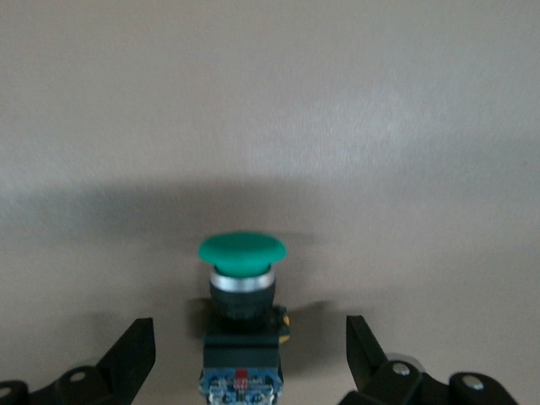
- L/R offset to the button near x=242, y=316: 0.2 centimetres left
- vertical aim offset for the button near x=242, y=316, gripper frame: 1.4 centimetres up
